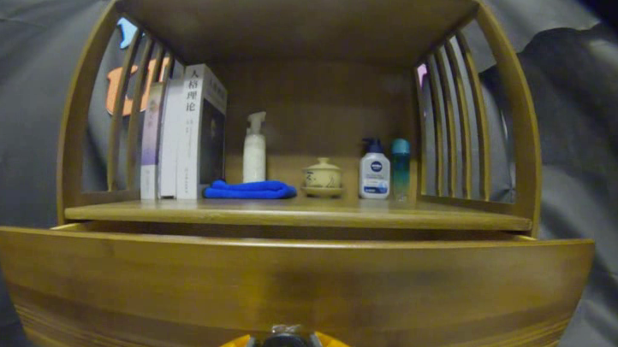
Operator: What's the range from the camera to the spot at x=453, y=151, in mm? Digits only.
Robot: 434
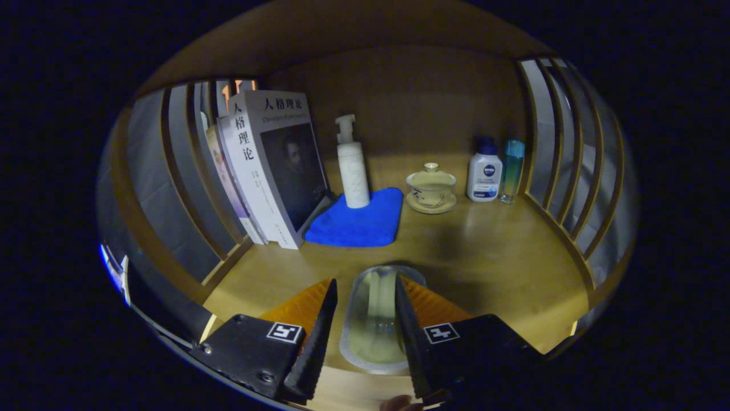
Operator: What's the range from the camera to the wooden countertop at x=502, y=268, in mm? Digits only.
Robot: 159
